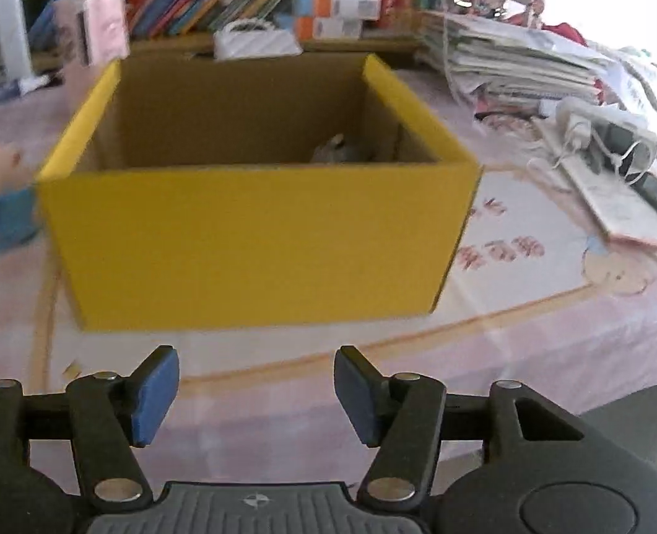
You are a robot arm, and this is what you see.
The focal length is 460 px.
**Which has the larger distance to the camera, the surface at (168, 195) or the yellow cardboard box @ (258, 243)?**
It would be the yellow cardboard box @ (258, 243).

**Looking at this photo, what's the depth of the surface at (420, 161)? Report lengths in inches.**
The surface at (420, 161) sits about 12.3 inches away.

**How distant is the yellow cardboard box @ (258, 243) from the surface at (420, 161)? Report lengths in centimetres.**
Straight line: 13.4 centimetres.

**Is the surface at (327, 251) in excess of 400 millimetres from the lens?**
No.

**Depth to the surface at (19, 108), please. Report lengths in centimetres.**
It's 52.3 centimetres away.

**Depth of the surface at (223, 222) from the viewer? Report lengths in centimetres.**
About 23.7 centimetres.

